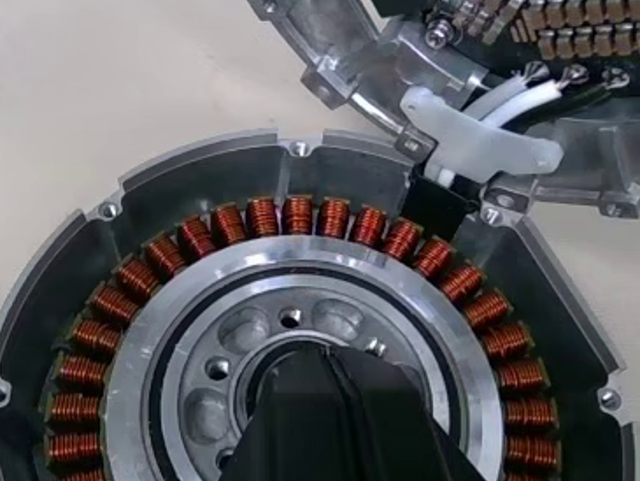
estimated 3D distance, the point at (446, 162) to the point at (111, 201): 2.1 inches.
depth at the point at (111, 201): 4.4 inches.
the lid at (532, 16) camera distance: 3.6 inches.
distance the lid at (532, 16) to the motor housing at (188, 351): 2.5 inches.
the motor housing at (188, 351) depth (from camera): 4.0 inches.
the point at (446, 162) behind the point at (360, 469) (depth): 2.0 inches.
